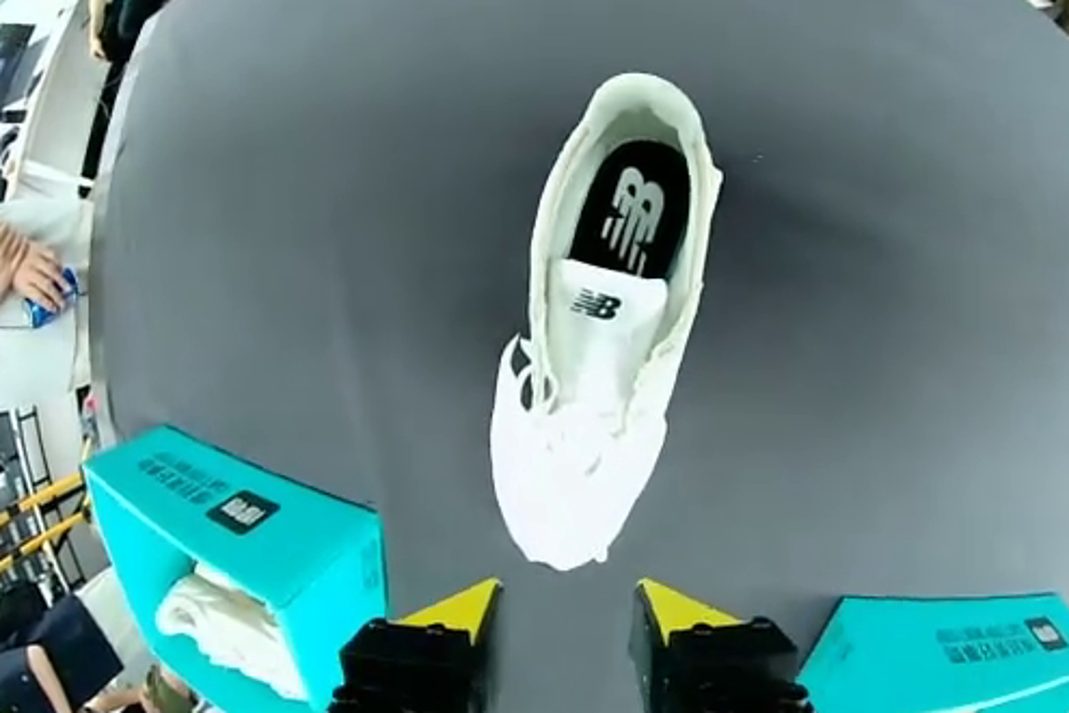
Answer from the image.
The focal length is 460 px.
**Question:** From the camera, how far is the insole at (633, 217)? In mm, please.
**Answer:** Close to 234mm.

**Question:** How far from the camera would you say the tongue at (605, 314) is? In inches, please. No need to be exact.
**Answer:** Approximately 8in.

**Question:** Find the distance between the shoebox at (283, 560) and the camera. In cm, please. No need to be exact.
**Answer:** Looks like 28cm.

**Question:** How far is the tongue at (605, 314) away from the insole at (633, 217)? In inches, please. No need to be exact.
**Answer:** I'd say 3in.

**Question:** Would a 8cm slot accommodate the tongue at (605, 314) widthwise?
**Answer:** Yep.

